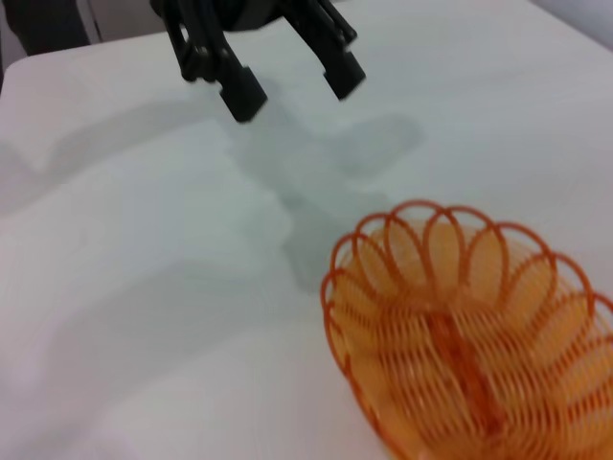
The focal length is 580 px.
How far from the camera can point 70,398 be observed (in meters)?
0.322

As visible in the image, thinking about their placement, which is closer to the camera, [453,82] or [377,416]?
[377,416]

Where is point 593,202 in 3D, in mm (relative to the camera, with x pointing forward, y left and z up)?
(430, -206, 21)

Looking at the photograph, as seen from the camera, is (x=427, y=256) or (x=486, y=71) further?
(x=486, y=71)

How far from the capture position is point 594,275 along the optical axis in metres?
0.377

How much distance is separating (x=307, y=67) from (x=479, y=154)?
21.4cm

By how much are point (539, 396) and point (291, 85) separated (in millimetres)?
381

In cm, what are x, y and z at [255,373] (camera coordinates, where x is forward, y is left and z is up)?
(33.0, 3.3, -8.0)

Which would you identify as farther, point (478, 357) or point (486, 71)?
point (486, 71)

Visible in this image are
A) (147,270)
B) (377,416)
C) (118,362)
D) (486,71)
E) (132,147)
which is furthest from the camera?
(486,71)

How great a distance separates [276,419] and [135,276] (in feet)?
0.476

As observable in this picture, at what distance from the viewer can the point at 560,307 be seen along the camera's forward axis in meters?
0.314

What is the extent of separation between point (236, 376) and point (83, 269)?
0.141m

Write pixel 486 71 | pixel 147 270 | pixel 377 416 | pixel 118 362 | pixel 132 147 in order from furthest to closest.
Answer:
pixel 486 71, pixel 132 147, pixel 147 270, pixel 118 362, pixel 377 416

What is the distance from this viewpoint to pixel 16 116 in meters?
0.544

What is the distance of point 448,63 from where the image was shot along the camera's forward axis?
1.957 ft

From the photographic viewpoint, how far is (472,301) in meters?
0.337

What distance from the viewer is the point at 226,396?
319 millimetres

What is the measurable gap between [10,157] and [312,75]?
0.945 ft

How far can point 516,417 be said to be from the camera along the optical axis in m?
0.292

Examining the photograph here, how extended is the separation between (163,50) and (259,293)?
0.377 meters

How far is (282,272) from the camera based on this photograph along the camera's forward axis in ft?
1.268

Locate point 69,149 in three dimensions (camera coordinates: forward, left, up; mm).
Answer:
(501, 209, 70)
